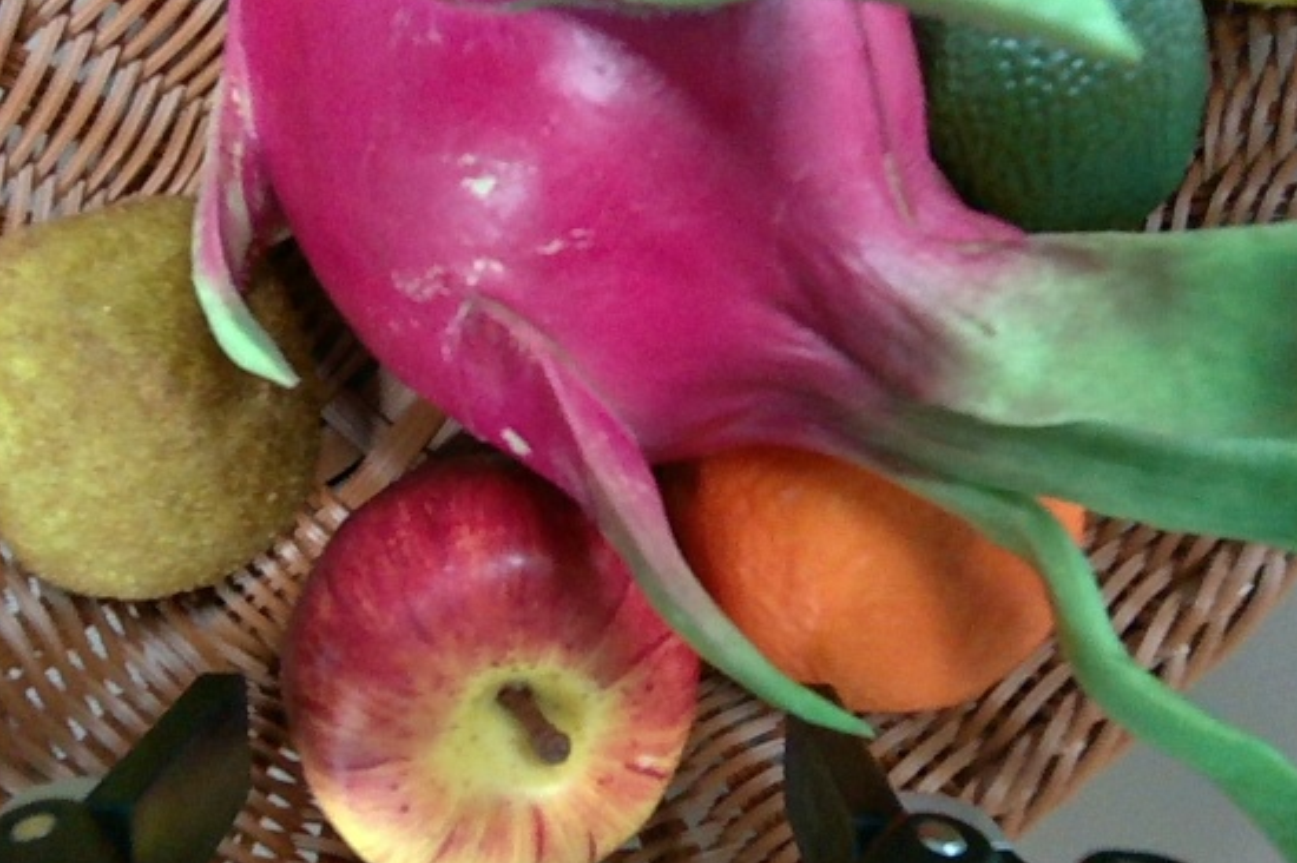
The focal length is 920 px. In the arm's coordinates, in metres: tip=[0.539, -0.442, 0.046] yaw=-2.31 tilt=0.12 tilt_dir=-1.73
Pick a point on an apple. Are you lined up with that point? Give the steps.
Apple: at (486, 687)
Spot straight below the gripper: (518, 735)
Gap right in the picture ≈ -0.006 m
Gap up in the picture ≈ 0.018 m
Picture right, in the arm's axes = (cos(yaw), sin(yaw)) = (cos(-2.31), sin(-2.31)) = (-0.674, -0.739)
Picture up, in the arm's axes = (-sin(yaw), cos(yaw)) = (0.739, -0.674)
Move = gap right × picture right + gap up × picture up = -0.006 × (-0.674, -0.739) + 0.018 × (0.739, -0.674) = (0.017, -0.008) m
New position = tip + move = (0.539, -0.442) + (0.017, -0.008) = (0.556, -0.450) m
Length of the move = √(0.017² + (-0.008)²) = 0.019 m
Lined up (within 0.02 m)? 0.019 < 0.02, so yes
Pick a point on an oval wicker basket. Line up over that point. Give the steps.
Oval wicker basket: at (20, 3)
Spot straight below the gripper: (518, 735)
Gap right in the picture ≈ -0.079 m
Gap up in the picture ≈ 0.128 m
Picture right, in the arm's axes = (cos(yaw), sin(yaw)) = (cos(-2.31), sin(-2.31)) = (-0.674, -0.739)
Picture up, in the arm's axes = (-sin(yaw), cos(yaw)) = (0.739, -0.674)
Move = gap right × picture right + gap up × picture up = -0.079 × (-0.674, -0.739) + 0.128 × (0.739, -0.674) = (0.148, -0.028) m
New position = tip + move = (0.539, -0.442) + (0.148, -0.028) = (0.687, -0.470) m
Length of the move = √(0.148² + (-0.028)²) = 0.151 m
Lined up already (within 0.02 m)? 0.151 ≥ 0.02, so no
